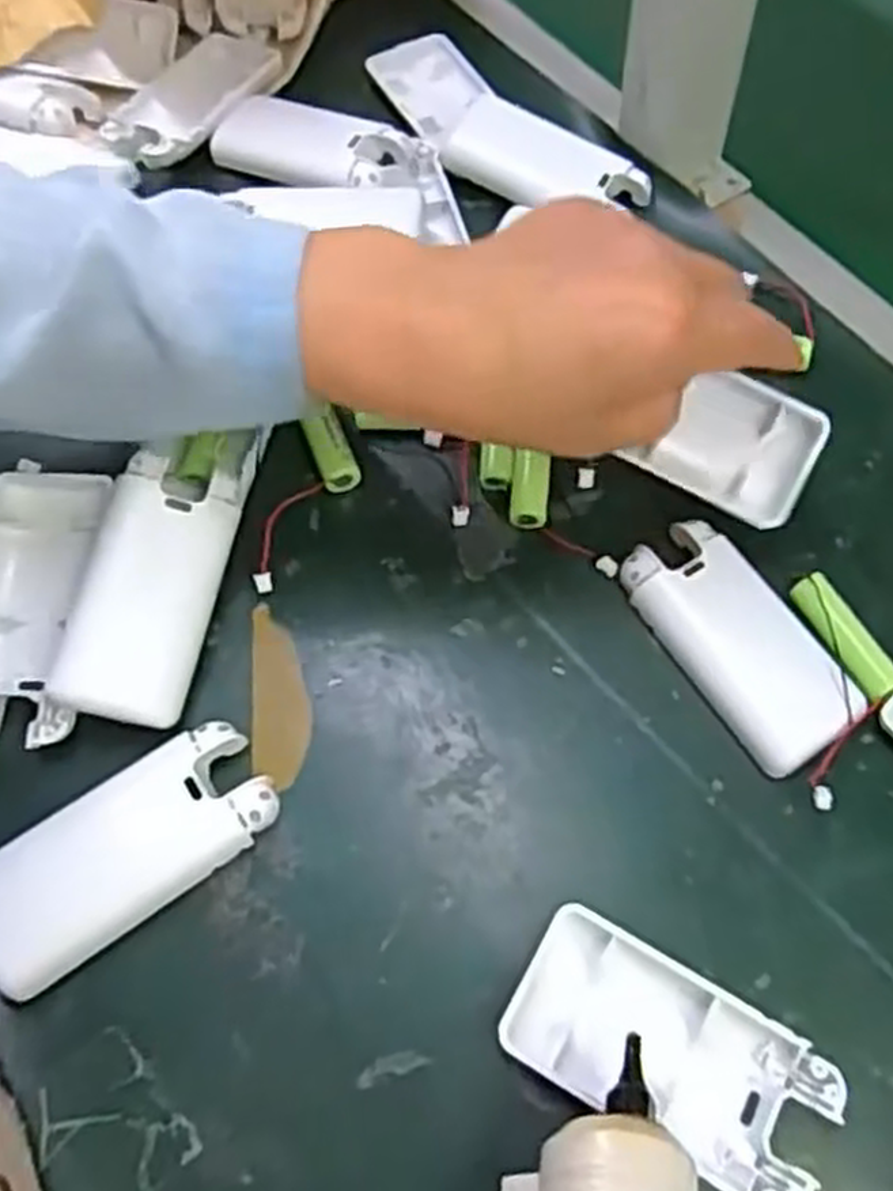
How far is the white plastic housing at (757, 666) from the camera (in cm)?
37.0
